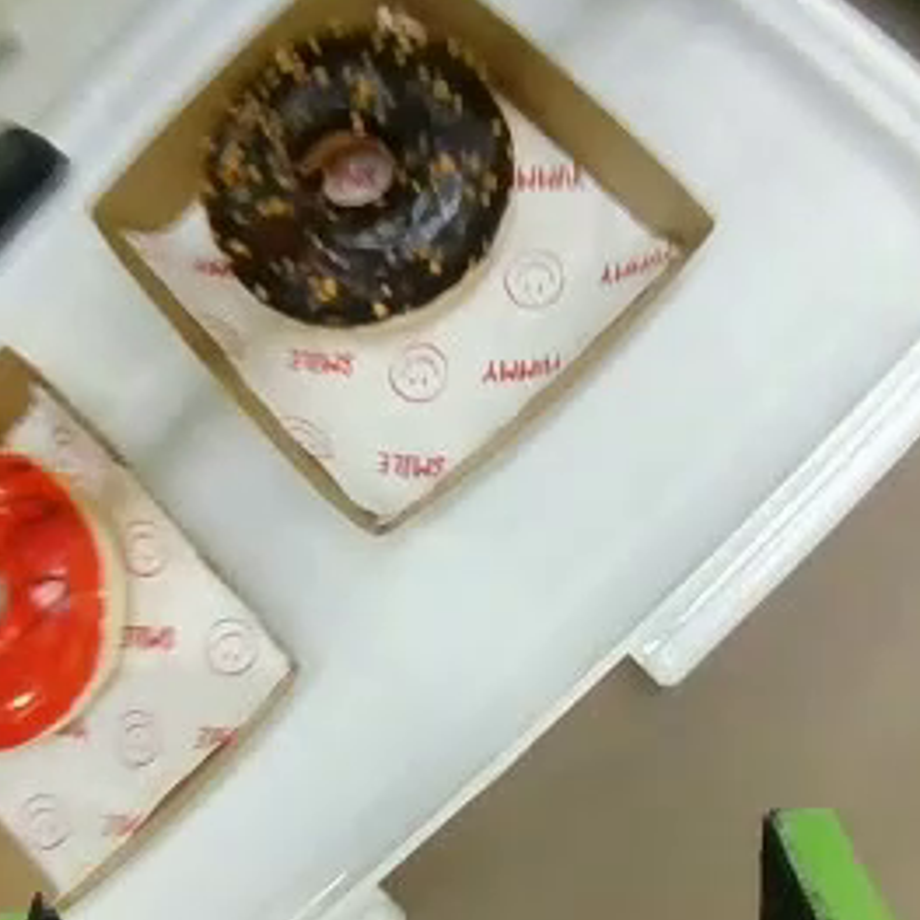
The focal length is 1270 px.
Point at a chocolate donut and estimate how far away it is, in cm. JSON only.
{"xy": [358, 159], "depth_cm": 35.7}
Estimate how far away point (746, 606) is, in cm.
32.6
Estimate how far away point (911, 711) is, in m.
0.334
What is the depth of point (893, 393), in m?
0.324
